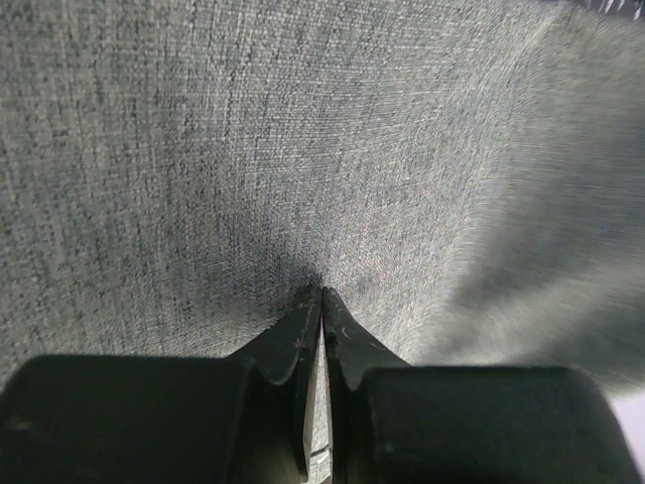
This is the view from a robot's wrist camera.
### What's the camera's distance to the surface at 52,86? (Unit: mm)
74 millimeters

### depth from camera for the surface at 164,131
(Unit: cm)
9.1 centimeters

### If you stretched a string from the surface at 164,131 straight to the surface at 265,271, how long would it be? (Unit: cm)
5.8 centimeters

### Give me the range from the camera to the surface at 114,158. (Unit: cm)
8.7 centimeters

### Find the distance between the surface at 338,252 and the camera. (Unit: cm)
15.5 centimeters

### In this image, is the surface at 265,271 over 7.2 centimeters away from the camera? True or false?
true

